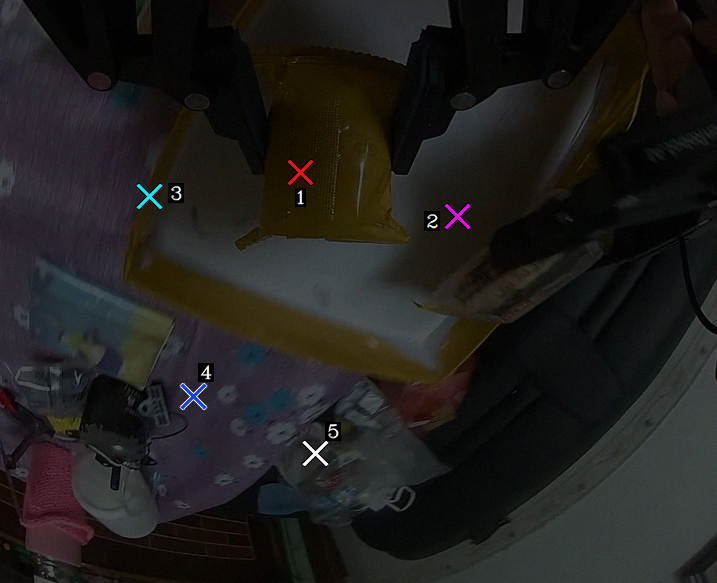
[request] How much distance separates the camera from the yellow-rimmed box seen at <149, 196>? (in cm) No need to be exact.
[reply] About 12 centimeters
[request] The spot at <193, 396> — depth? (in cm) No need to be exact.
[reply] About 25 centimeters
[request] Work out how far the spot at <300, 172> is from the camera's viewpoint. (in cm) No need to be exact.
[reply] About 10 centimeters
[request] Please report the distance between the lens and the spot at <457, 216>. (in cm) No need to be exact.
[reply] About 21 centimeters
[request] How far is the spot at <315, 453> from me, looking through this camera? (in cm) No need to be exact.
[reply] About 83 centimeters
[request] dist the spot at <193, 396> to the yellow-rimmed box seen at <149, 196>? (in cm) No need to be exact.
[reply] About 18 centimeters
